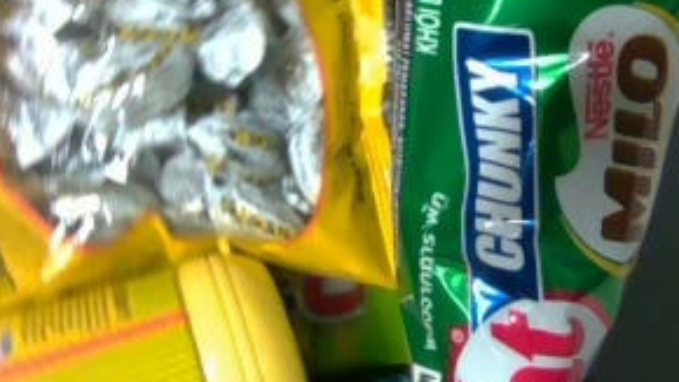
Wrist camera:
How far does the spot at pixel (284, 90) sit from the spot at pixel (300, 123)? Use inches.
0.3 in.

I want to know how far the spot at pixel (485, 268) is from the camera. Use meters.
0.073 m.

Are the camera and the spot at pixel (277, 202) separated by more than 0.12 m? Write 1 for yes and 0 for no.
1

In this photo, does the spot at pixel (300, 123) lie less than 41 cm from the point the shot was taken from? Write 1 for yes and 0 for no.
1

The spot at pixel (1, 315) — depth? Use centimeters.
17.7 cm.

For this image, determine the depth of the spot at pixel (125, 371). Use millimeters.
165 mm.

